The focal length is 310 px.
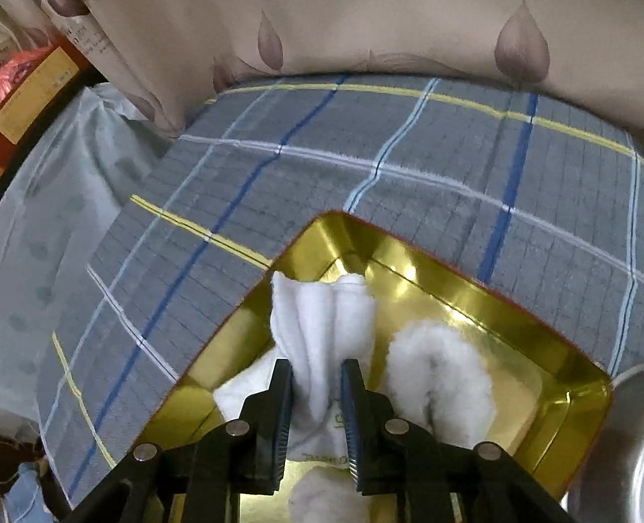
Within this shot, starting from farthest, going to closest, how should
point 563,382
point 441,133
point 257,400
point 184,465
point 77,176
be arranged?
point 77,176, point 441,133, point 563,382, point 257,400, point 184,465

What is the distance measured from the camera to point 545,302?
13.5cm

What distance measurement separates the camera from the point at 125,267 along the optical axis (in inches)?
10.58

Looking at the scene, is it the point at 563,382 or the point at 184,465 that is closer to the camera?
the point at 184,465

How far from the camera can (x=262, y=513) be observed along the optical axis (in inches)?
5.09

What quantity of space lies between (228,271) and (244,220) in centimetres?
4.5

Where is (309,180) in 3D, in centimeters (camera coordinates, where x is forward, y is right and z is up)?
(23.4, -1.0, 6.3)

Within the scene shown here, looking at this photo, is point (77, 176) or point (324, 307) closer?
point (324, 307)

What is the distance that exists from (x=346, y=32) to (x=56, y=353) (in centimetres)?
47.4

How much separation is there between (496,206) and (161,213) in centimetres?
29.8

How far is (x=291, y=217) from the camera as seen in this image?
0.223 meters

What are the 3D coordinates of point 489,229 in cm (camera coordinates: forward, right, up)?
(16.5, 10.1, 2.1)

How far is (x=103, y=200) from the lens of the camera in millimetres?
584

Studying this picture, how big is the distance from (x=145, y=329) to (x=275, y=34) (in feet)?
1.083

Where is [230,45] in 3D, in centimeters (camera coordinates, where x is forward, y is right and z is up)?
(32.0, -11.7, 28.9)

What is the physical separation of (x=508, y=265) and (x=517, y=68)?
18.0 centimetres

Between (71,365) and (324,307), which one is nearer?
(324,307)

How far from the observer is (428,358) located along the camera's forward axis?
13.1 cm

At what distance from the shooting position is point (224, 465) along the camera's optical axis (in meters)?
0.058

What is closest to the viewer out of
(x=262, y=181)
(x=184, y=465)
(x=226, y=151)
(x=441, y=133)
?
(x=184, y=465)

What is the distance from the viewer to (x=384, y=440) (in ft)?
0.232

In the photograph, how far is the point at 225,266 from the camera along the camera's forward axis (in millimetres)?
222

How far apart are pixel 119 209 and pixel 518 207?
76.0cm
